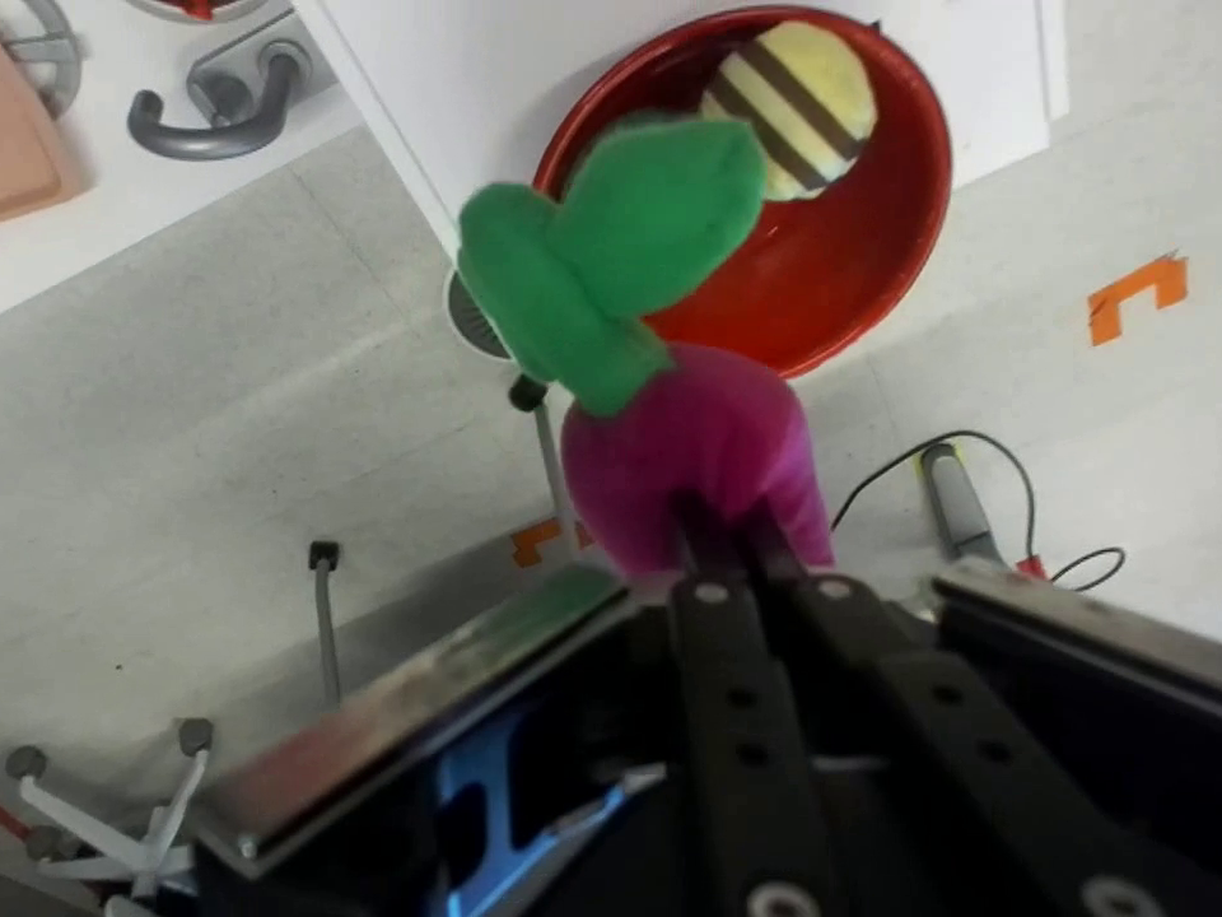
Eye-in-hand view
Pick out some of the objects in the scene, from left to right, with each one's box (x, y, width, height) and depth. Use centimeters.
gray faucet: [127, 41, 186, 119]; 58.0 cm
orange tape: [510, 518, 84, 50]; 172.3 cm
red bowl: [535, 6, 416, 371]; 39.6 cm
yellow striped plush toy: [700, 22, 177, 179]; 27.7 cm
orange tape: [1088, 255, 100, 91]; 144.3 cm

